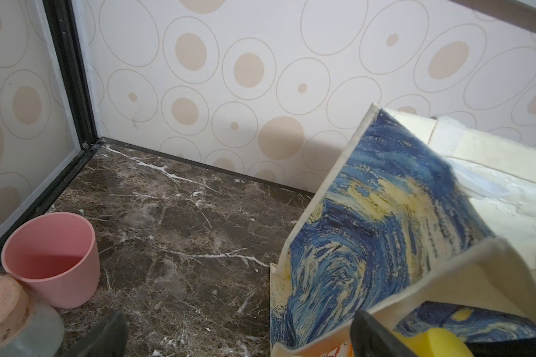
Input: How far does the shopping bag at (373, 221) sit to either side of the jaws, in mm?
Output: right: 110 mm
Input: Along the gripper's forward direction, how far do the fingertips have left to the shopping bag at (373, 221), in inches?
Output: roughly 3.7 in
